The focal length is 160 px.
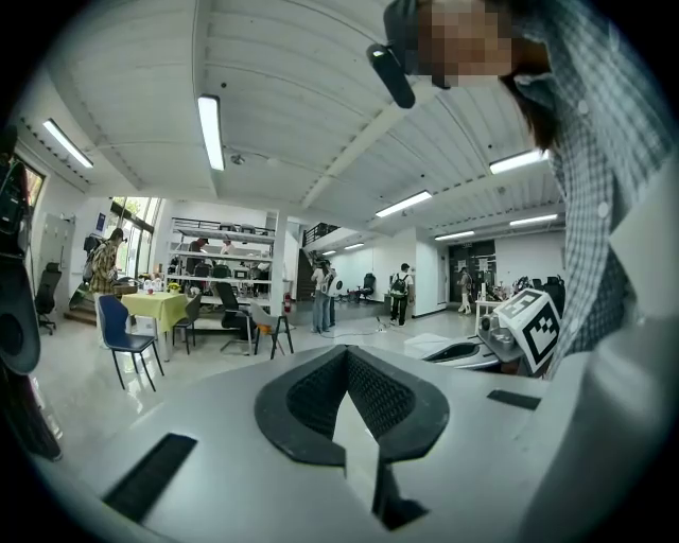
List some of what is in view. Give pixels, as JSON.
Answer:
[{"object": "blue chair", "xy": [123, 340]}, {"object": "yellow table", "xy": [157, 309]}]

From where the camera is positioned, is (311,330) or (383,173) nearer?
(383,173)

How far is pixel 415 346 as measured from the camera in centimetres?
147.7

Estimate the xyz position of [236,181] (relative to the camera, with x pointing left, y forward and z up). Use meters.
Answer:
(2.018, 2.449, 1.701)

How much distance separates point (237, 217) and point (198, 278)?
524.9 cm

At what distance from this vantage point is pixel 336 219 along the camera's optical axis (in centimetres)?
409.2

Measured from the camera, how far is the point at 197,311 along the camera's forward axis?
1751 millimetres

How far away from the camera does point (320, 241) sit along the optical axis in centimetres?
649.4

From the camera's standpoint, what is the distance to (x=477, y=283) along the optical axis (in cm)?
473.4

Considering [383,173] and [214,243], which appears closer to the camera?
[383,173]

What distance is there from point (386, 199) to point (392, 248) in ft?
7.208

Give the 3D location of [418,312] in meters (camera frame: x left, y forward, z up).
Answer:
(-2.240, 4.444, -1.205)

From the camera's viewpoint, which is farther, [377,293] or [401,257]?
[377,293]

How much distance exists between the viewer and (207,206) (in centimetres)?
519.9

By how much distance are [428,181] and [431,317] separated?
378.7 cm

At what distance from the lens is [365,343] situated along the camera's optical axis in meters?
2.587

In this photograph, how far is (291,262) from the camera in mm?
5365

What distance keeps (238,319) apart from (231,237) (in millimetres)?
1598
